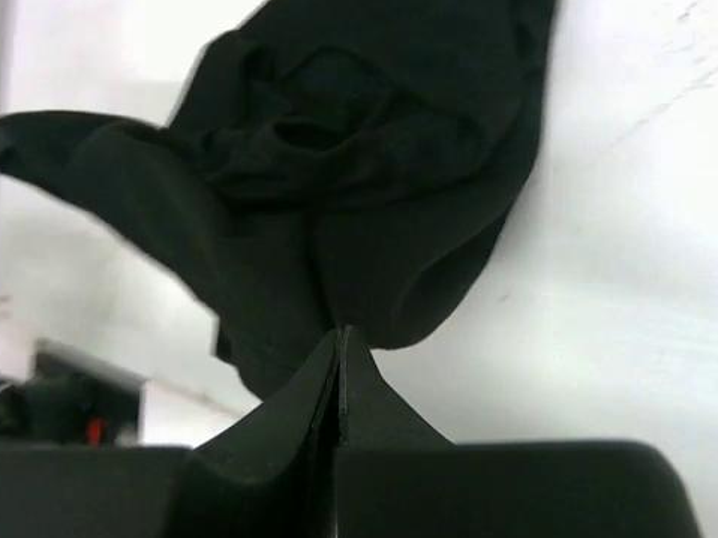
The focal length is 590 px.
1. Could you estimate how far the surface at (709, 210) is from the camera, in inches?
I'd estimate 9.9 in.
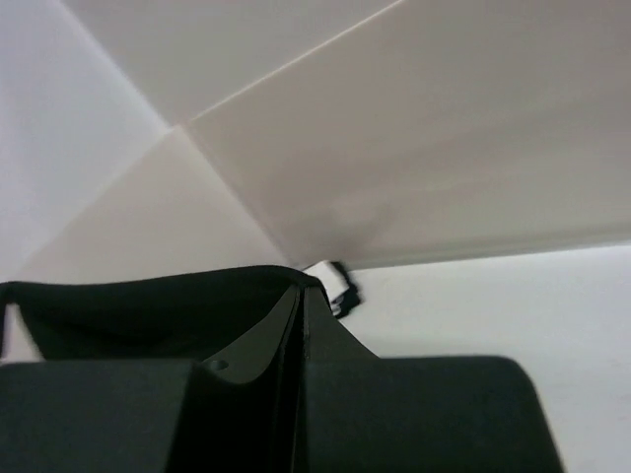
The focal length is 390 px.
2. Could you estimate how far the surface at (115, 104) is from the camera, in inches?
I'd estimate 35.6 in.
